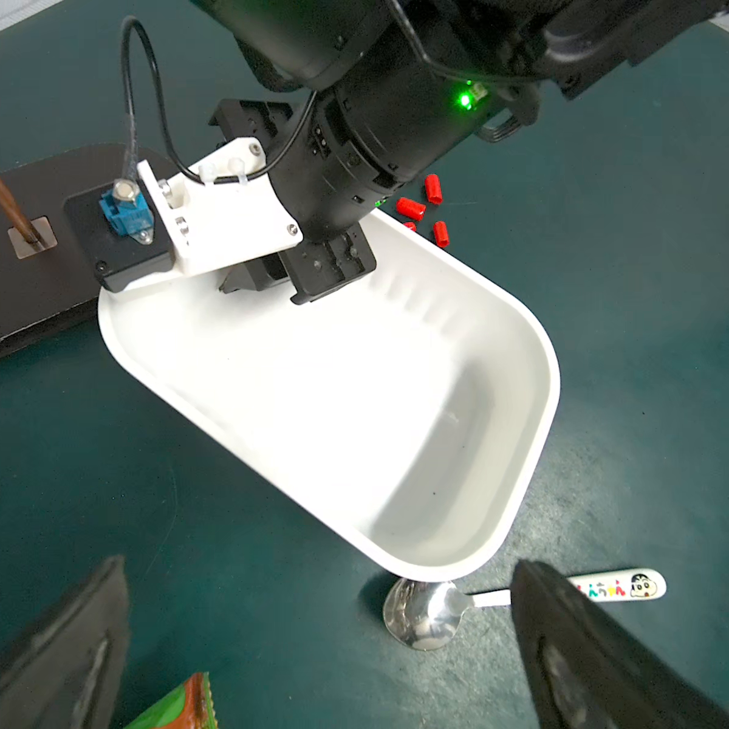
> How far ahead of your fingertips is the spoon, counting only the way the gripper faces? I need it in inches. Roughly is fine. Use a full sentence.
The forward distance from the fingertips along the gripper's pointing direction to the spoon is 3 inches.
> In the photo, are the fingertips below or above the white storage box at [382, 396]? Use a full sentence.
In the photo, the fingertips are below the white storage box at [382, 396].
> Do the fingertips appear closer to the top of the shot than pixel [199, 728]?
Yes.
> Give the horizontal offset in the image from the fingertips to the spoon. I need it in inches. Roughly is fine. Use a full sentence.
The side offset from the fingertips to the spoon works out to 2 inches to the right.
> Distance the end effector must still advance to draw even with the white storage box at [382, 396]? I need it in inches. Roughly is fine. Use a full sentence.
The axial distance from the jaws to the white storage box is 7 inches.
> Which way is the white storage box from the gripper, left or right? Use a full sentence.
With the gripper as reference, the white storage box sits to the right.
